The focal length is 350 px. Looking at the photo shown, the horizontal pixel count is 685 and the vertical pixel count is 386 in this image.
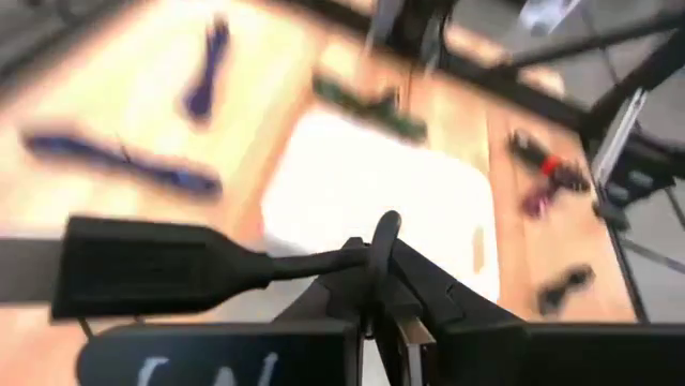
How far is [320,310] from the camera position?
0.063 m

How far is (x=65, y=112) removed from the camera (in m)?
0.331

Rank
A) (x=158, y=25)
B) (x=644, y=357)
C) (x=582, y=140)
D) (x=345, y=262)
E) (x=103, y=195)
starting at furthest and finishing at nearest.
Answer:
(x=582, y=140)
(x=158, y=25)
(x=103, y=195)
(x=345, y=262)
(x=644, y=357)

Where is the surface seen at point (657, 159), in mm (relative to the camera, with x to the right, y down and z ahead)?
(562, -66, 617)

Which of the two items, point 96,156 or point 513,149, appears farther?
point 513,149

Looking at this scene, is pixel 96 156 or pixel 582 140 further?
pixel 582 140

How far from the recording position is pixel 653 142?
647 mm

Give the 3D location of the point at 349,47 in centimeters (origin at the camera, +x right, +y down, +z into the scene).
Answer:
(0.6, -23.2, 54.3)

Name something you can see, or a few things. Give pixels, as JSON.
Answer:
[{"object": "black USB cable", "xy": [161, 263]}, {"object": "bin", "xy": [364, 188]}]

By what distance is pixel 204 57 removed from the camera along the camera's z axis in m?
0.430

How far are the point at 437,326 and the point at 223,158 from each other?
33.6 cm

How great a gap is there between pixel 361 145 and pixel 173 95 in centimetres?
21.9

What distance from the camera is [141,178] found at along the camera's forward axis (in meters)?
0.315

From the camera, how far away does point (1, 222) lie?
0.866 ft

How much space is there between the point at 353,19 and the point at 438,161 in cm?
35.6

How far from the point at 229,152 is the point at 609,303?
478 mm

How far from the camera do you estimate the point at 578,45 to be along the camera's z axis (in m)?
0.509

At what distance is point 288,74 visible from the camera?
1.516 ft
